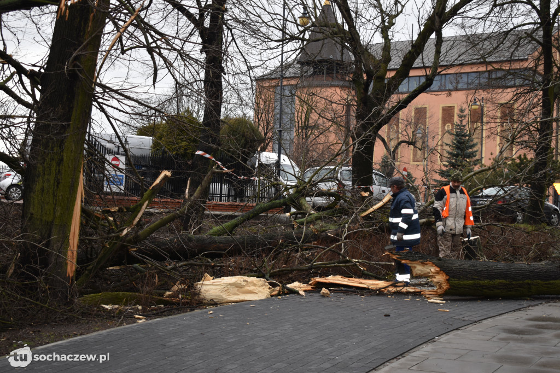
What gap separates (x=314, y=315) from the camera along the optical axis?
21.4 ft

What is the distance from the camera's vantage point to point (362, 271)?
9.09m

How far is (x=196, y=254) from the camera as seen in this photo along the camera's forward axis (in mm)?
8500

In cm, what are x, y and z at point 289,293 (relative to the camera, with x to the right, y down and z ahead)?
(14, 157, 813)

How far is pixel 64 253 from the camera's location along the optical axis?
6660 millimetres

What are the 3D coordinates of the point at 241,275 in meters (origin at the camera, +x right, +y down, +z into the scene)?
(-0.57, 1.34, 8.44)

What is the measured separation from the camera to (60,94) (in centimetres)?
676

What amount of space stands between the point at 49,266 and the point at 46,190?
0.90 metres

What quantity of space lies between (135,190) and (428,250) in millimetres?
5892

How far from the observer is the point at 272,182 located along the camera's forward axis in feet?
36.0

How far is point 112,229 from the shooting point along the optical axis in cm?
748

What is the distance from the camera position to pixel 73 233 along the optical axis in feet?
22.2

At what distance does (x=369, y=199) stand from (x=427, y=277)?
2.68 m

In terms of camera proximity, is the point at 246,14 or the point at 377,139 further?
the point at 377,139

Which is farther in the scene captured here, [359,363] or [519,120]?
[519,120]

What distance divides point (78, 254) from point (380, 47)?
13.4 m

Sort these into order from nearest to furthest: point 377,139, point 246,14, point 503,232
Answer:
point 246,14, point 503,232, point 377,139

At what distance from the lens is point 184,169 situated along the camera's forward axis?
1181cm

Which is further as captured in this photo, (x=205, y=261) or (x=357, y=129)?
(x=357, y=129)

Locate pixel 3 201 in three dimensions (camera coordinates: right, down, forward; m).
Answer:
(-3.82, 0.21, 7.71)

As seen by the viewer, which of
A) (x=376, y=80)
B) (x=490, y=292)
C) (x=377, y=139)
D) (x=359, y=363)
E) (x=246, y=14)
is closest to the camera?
(x=359, y=363)

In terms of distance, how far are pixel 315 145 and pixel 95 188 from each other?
2430 centimetres

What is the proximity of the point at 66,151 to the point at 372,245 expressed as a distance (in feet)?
18.8
